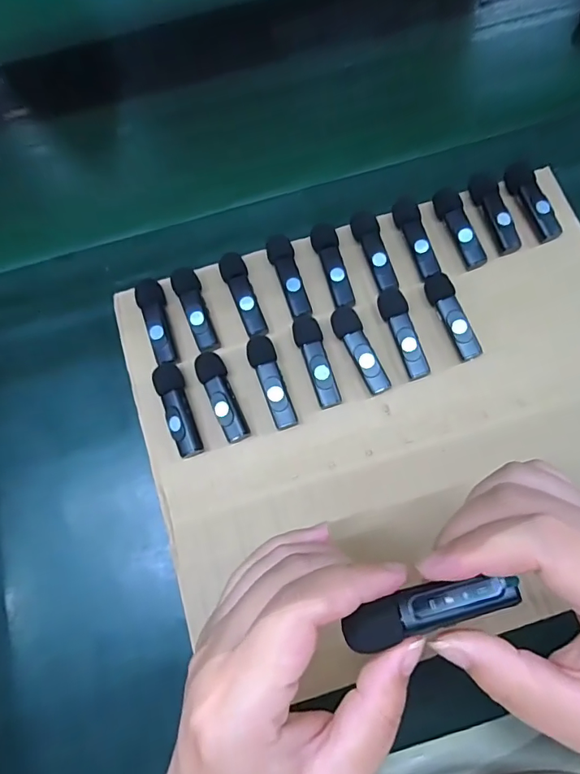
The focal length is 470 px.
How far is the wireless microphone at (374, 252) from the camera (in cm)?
34.1
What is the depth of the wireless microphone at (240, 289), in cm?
33.5
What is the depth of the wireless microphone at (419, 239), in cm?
34.3
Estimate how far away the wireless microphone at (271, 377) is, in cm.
31.9
